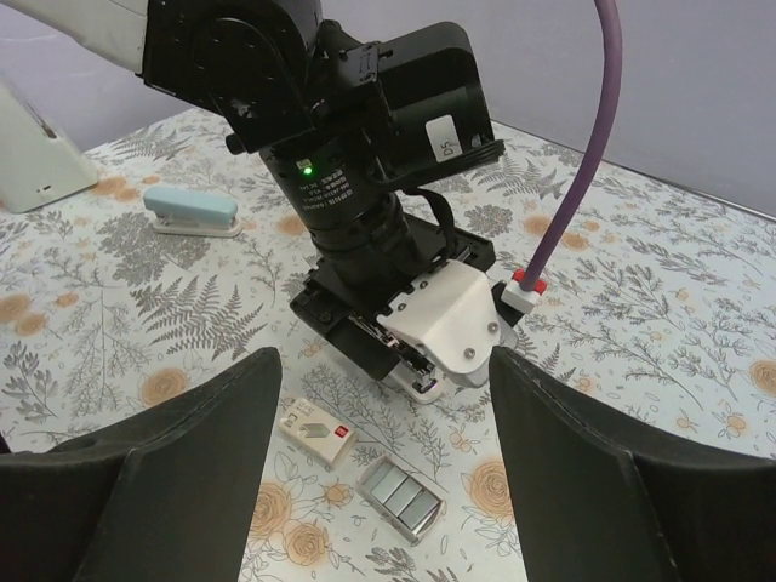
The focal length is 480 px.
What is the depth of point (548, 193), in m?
0.593
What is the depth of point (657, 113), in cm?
59.6
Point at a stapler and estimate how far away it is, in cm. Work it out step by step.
Pixel: (192, 212)
Endpoints: (147, 209), (235, 215)
Size in pixels = sqrt((235 - 147)^2 + (215 - 209)^2) = 88 px
Physical size: about 10.0 cm
Distance from the camera = focal length * physical size / size in pixels = 480 * 10.0 / 88 = 54.5 cm
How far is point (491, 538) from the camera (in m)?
0.321
